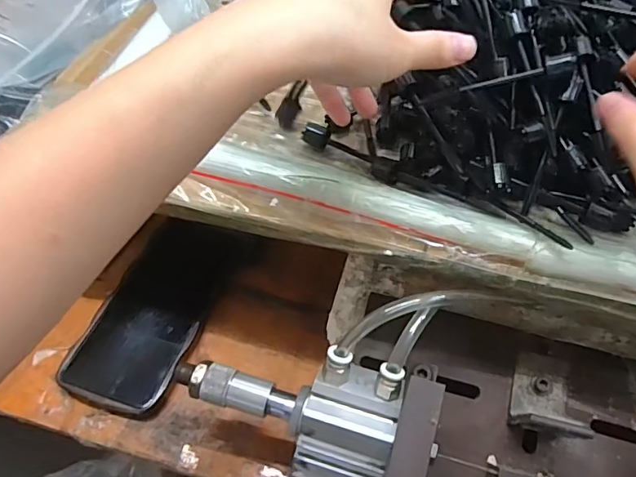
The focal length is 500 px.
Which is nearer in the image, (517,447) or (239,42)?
(239,42)

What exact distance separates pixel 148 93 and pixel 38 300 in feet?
0.273

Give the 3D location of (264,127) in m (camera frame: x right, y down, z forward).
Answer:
(-0.037, -0.078, 0.355)

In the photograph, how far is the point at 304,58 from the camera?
19.7cm

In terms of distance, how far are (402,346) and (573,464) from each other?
0.142m

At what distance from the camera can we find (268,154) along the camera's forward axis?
32.2 centimetres

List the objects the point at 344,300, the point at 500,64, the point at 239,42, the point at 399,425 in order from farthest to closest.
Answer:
the point at 344,300 > the point at 500,64 > the point at 399,425 > the point at 239,42

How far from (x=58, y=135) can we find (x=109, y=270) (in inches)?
11.38

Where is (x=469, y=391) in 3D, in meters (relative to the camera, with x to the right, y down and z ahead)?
(0.102, 0.103, 0.331)

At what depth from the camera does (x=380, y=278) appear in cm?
37.7

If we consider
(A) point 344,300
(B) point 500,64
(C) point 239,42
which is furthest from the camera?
(A) point 344,300

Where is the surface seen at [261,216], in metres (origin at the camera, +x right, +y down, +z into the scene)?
(-0.034, -0.014, 0.308)

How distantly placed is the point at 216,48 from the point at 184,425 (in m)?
0.274

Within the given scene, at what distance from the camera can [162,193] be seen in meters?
0.206

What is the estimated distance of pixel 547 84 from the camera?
277 mm

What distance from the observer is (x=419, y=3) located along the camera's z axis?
1.132 ft

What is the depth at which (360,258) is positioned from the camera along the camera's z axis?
38.6 centimetres

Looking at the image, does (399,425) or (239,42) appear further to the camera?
(399,425)

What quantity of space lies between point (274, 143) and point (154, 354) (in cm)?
18.2

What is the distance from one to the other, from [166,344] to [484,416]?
0.235 metres

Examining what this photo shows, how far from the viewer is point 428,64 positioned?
0.255 metres

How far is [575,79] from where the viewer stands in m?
0.281

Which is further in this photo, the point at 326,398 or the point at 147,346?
the point at 147,346
